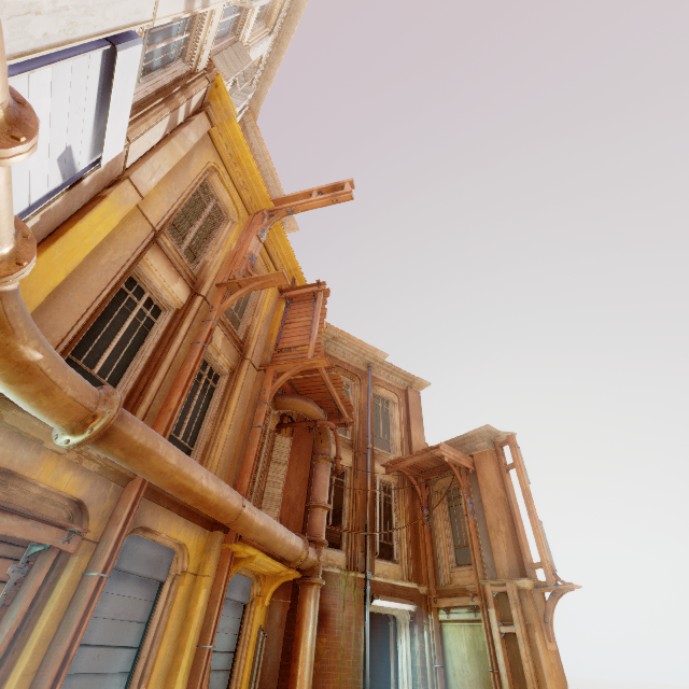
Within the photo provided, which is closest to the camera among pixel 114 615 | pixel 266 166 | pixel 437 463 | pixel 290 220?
pixel 114 615

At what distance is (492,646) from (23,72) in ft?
44.4

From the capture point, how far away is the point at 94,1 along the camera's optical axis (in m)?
2.96

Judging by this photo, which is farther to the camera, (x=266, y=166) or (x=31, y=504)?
(x=266, y=166)

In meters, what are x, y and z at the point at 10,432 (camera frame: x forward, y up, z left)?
(3.80, -0.97, 3.69)

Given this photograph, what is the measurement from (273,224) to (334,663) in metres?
12.2

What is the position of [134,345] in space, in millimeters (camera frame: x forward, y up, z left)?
(6195, -10, 3785)

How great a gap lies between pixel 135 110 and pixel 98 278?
2.77m

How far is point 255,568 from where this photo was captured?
7.84 meters

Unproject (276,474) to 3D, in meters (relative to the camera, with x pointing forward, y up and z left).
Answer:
(9.92, -3.74, 1.97)

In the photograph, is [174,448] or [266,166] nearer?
[174,448]

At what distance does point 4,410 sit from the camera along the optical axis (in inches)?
146

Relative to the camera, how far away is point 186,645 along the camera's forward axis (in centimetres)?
557

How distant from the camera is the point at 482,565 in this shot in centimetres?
1073

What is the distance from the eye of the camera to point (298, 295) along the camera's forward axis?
37.6ft

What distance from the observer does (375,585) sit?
1033 cm

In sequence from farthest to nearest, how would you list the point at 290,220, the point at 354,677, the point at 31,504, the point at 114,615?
the point at 290,220, the point at 354,677, the point at 114,615, the point at 31,504

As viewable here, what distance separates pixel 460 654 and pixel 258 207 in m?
14.3

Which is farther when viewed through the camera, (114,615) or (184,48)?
(184,48)

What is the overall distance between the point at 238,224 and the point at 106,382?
5.77 metres

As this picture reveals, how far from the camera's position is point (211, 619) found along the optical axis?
591 cm

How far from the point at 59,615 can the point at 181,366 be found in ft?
12.3

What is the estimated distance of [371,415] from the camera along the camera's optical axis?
14258 millimetres
